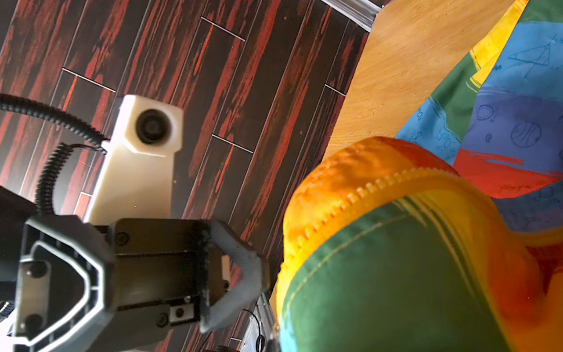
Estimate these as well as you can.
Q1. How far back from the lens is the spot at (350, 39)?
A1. Roughly 0.792 m

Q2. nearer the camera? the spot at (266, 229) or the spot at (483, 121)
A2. The spot at (483, 121)

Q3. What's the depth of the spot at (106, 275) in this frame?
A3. Roughly 0.107 m

